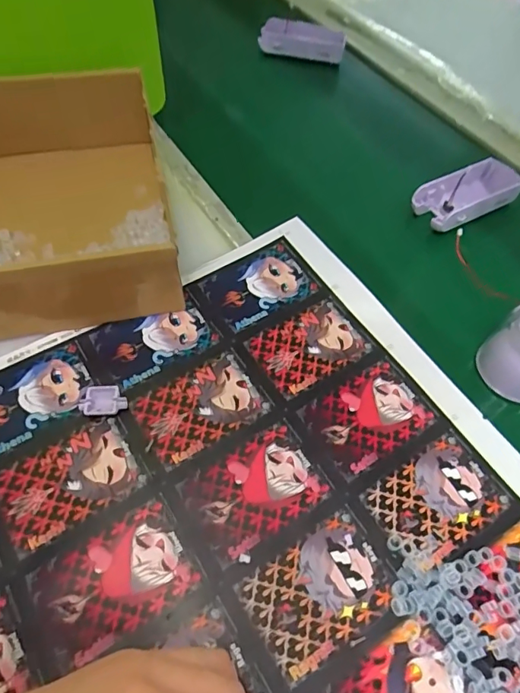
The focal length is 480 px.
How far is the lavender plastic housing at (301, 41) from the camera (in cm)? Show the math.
Edges: (259, 33), (344, 47)
Real size ≈ 11.6 cm
Size in the image = √((344 - 259)² + (47 - 33)²) = 86 px
Depth = focal length × real size / size in the image = 480 × 11.6 / 86 = 64.7 cm
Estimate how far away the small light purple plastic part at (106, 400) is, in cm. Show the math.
Edges: (78, 405), (128, 402)
Real size ≈ 3.3 cm
Size in the image = √((128 - 78)² + (405 - 402)²) = 50 px
Depth = focal length × real size / size in the image = 480 × 3.3 / 50 = 31.7 cm
